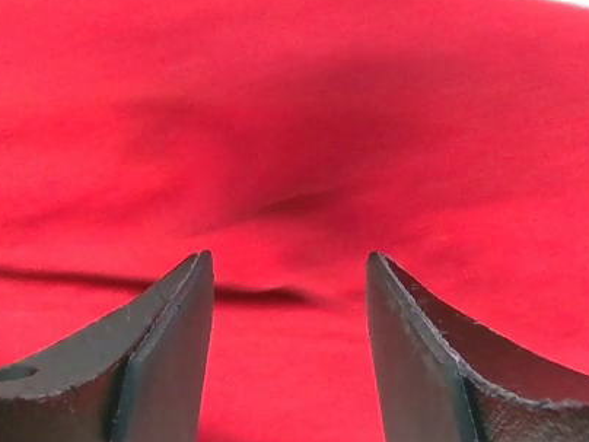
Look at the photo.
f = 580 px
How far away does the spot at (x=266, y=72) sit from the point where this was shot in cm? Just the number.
14.9
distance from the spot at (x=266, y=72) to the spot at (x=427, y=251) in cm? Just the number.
7.5
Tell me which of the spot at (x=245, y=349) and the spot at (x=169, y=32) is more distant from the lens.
spot at (x=245, y=349)
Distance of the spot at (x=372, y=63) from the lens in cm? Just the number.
14.6
